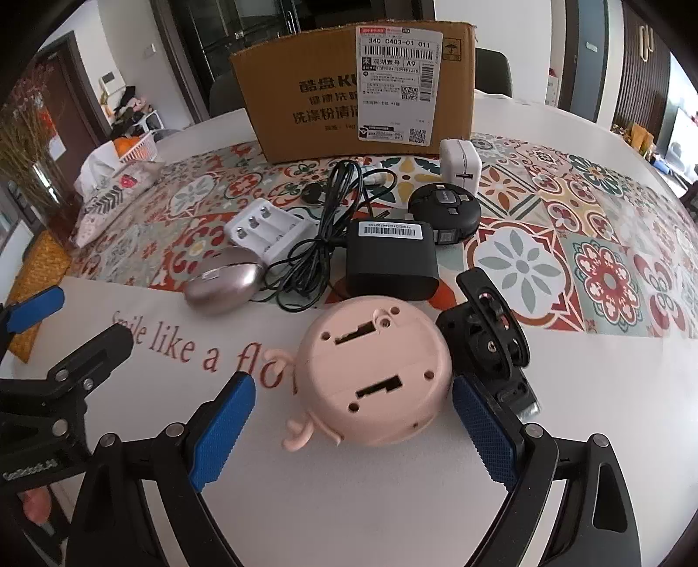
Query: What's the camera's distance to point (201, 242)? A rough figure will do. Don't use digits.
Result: Twenty-three centimetres
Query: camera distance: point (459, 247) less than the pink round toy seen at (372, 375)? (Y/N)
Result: N
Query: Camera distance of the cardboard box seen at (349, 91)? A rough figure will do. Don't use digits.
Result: Twenty centimetres
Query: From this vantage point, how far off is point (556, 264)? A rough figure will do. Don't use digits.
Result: Sixteen centimetres
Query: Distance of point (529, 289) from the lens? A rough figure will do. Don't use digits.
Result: Fifteen centimetres
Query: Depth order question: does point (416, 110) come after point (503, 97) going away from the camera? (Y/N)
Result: N
